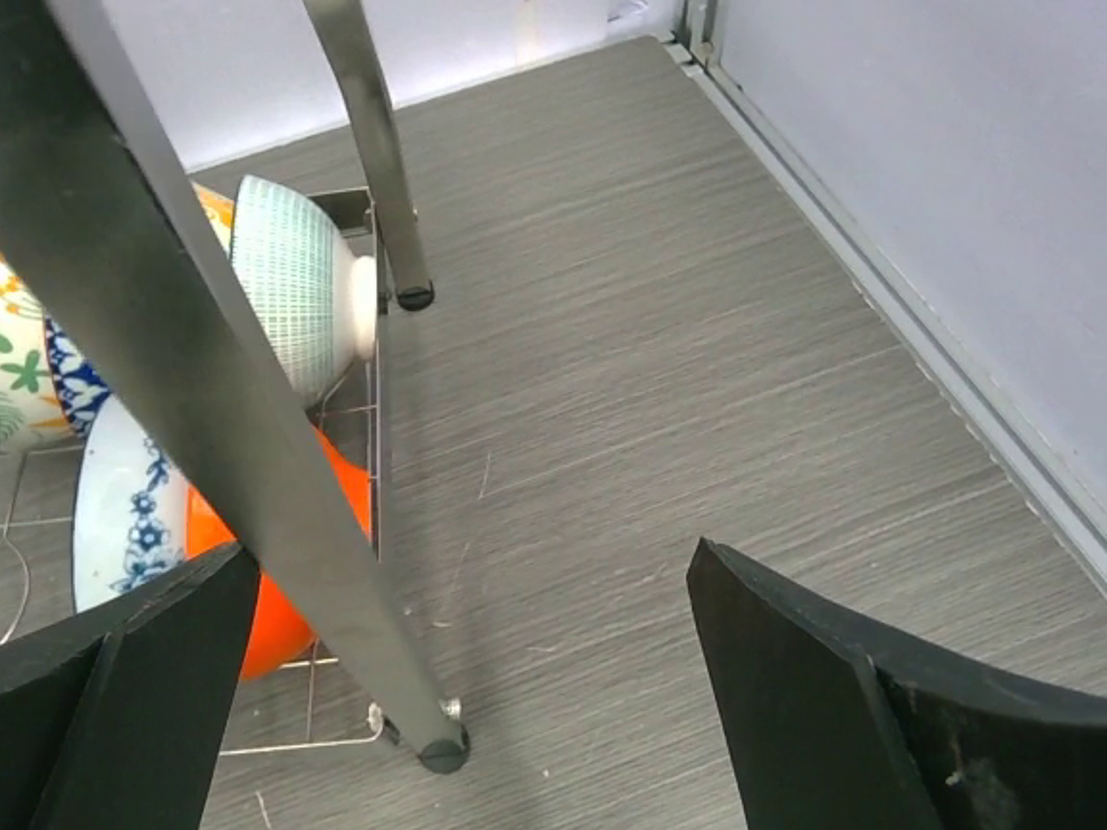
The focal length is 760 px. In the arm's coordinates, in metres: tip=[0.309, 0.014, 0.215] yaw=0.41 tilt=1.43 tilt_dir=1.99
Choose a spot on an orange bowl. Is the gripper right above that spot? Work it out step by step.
Orange bowl: pixel (281, 634)
Spot straight below the gripper: (536, 758)
Gap right in the image ≈ -0.084 m
Gap up in the image ≈ 0.028 m
Image right, in the arm's axes = (cos(yaw), sin(yaw)) = (cos(0.41), sin(0.41)) = (0.917, 0.399)
Image up, in the arm's axes = (-sin(yaw), cos(yaw)) = (-0.399, 0.917)
Move = gap right · image right + gap up · image up = -0.084 · (0.917, 0.399) + 0.028 · (-0.399, 0.917) = (-0.088, -0.008) m
Goal = tip + move = (0.309, 0.014) + (-0.088, -0.008) = (0.221, 0.006) m
Distance to move = √((-0.088)² + (-0.008)²) = 0.088 m
Lined up (within 0.02 m)? 0.088 ≥ 0.02, so no
